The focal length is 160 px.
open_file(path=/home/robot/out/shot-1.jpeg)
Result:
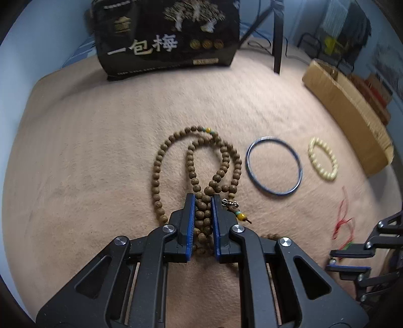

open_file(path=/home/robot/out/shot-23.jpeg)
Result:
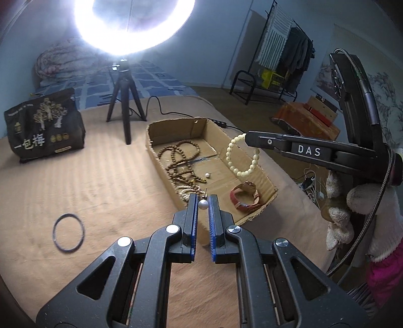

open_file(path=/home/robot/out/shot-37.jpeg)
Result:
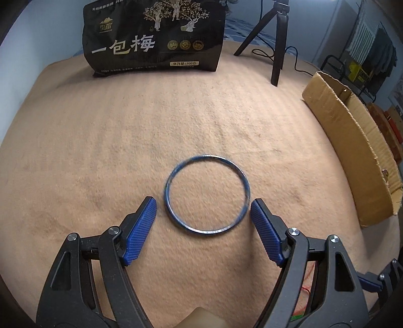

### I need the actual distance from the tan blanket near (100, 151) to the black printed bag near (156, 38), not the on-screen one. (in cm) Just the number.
18.4

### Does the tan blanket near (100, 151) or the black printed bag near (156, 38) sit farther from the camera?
black printed bag

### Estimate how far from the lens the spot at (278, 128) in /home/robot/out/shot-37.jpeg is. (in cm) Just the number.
17.6

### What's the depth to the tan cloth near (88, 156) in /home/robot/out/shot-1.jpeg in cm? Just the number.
13.5

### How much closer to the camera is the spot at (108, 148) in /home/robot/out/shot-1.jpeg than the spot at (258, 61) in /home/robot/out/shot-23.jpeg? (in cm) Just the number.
138.0

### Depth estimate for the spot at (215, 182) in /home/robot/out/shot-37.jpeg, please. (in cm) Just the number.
13.0

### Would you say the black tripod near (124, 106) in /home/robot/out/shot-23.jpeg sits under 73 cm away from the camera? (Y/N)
Y

